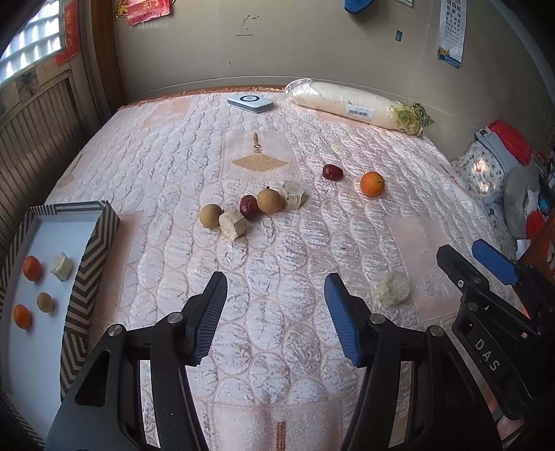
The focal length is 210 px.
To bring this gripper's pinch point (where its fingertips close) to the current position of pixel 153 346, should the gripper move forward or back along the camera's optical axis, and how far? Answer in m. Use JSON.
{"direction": "back", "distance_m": 0.073}

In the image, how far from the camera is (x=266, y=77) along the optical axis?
611 mm

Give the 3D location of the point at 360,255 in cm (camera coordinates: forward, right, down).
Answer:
(20.6, 8.8, 2.9)

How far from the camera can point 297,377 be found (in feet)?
0.446

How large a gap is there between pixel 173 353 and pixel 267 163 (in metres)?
0.265

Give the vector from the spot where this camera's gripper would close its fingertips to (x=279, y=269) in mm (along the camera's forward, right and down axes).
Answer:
(62, 5, 4)

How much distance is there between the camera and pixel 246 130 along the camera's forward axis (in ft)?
1.112

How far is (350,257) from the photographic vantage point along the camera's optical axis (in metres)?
0.203

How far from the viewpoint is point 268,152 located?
0.992ft

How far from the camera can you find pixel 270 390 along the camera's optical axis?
0.129 meters

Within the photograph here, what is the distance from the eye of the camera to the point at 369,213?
24.1 centimetres

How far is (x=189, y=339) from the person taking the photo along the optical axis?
0.223 feet

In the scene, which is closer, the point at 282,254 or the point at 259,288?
the point at 259,288

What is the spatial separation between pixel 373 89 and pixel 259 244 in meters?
0.824

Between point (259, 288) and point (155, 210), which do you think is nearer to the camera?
point (259, 288)

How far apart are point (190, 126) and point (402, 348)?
42.2cm

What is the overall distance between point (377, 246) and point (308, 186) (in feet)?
0.366

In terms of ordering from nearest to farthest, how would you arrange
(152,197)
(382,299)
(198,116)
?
1. (382,299)
2. (152,197)
3. (198,116)

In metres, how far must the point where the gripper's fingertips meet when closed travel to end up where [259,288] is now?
0.055

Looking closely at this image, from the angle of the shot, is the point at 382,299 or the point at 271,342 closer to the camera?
the point at 271,342

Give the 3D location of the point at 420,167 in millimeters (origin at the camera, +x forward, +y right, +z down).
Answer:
(309, 262, -106)

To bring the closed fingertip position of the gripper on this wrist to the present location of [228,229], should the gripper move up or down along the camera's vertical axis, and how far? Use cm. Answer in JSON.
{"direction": "up", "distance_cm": 3.2}

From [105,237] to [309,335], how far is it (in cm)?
22.7

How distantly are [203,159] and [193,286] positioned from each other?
0.615ft

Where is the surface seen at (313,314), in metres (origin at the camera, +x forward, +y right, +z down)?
(0.169, 0.033, 0.074)

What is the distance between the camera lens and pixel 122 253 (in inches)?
7.37

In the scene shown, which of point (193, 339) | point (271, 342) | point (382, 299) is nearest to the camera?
point (193, 339)
